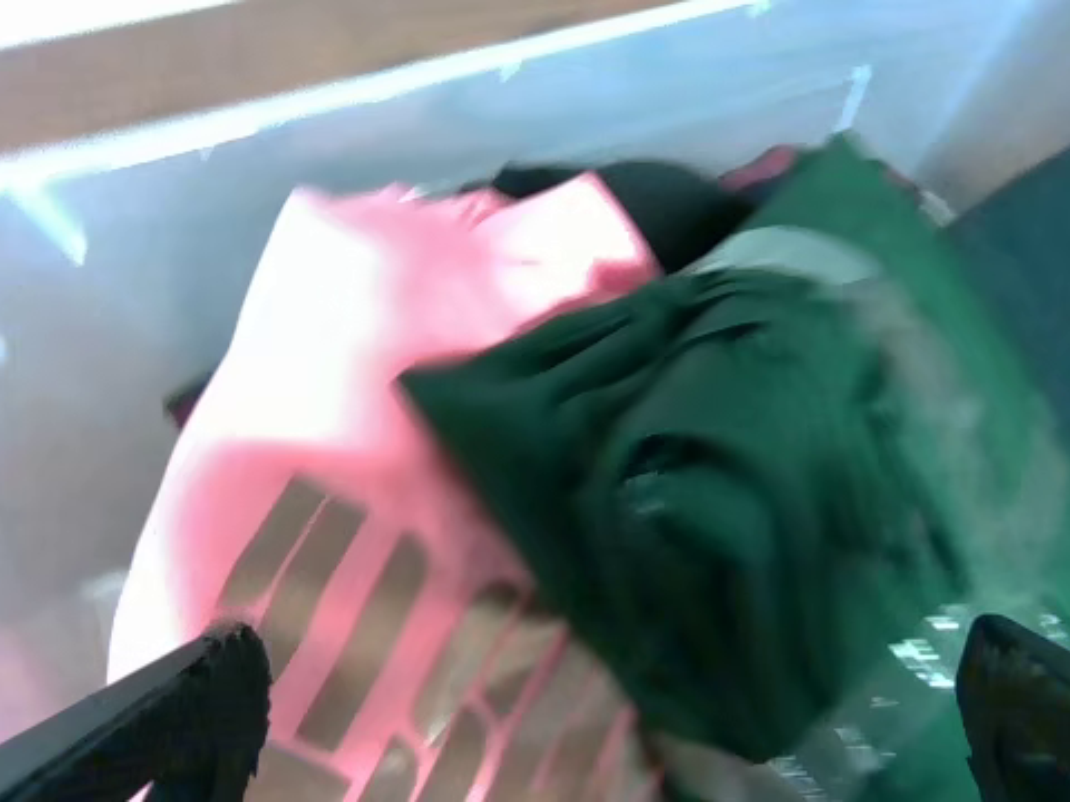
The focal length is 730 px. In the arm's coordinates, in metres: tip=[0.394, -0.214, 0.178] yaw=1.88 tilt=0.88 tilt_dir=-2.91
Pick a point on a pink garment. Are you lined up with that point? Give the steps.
Pink garment: at (317, 533)
Spot straight below the gripper: (564, 680)
Gap right in the picture ≈ -0.051 m
Gap up in the picture ≈ 0.027 m
Picture right, in the arm's axes = (cos(yaw), sin(yaw)) = (cos(1.88), sin(1.88)) = (-0.304, 0.953)
Picture up, in the arm's axes = (-sin(yaw), cos(yaw)) = (-0.953, -0.304)
Move = gap right × picture right + gap up × picture up = -0.051 × (-0.304, 0.953) + 0.027 × (-0.953, -0.304) = (-0.010, -0.057) m
New position = tip + move = (0.394, -0.214) + (-0.010, -0.057) = (0.384, -0.271) m
Distance to move = √((-0.010)² + (-0.057)²) = 0.058 m
Lined up (within 0.02 m)? 0.058 ≥ 0.02, so no
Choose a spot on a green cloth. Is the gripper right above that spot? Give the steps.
Green cloth: at (779, 482)
Spot straight below the gripper: (564, 680)
Gap right in the picture ≈ 0.037 m
Gap up in the picture ≈ 0.032 m
Picture right, in the arm's axes = (cos(yaw), sin(yaw)) = (cos(1.88), sin(1.88)) = (-0.304, 0.953)
Picture up, in the arm's axes = (-sin(yaw), cos(yaw)) = (-0.953, -0.304)
Move = gap right × picture right + gap up × picture up = 0.037 × (-0.304, 0.953) + 0.032 × (-0.953, -0.304) = (-0.042, 0.026) m
New position = tip + move = (0.394, -0.214) + (-0.042, 0.026) = (0.352, -0.188) m
Distance to move = √((-0.042)² + 0.026²) = 0.049 m
Lined up (within 0.02 m)? 0.049 ≥ 0.02, so no
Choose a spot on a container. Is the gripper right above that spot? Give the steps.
Container: at (70, 255)
Spot straight below the gripper: (564, 680)
Gap right in the picture ≈ -0.126 m
Gap up in the picture ≈ 0.098 m
Picture right, in the arm's axes = (cos(yaw), sin(yaw)) = (cos(1.88), sin(1.88)) = (-0.304, 0.953)
Picture up, in the arm's axes = (-sin(yaw), cos(yaw)) = (-0.953, -0.304)
Move = gap right × picture right + gap up × picture up = -0.126 × (-0.304, 0.953) + 0.098 × (-0.953, -0.304) = (-0.055, -0.150) m
New position = tip + move = (0.394, -0.214) + (-0.055, -0.150) = (0.339, -0.364) m
Distance to move = √((-0.055)² + (-0.150)²) = 0.160 m
Lined up (within 0.02 m)? 0.160 ≥ 0.02, so no
